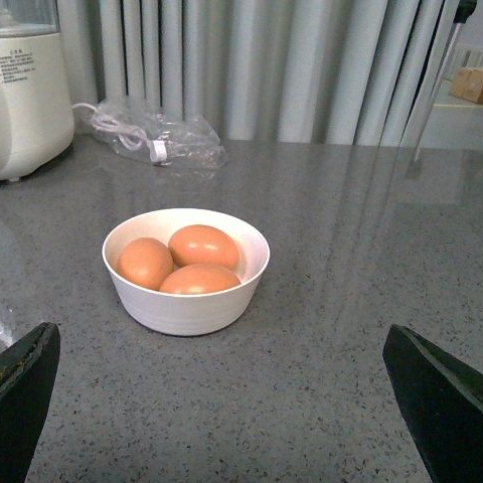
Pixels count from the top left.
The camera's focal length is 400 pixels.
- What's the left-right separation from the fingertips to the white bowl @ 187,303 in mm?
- 6 mm to the left
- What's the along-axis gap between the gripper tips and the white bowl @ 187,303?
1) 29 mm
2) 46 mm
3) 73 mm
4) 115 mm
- 4
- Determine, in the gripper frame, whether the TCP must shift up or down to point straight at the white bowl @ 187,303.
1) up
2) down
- 2
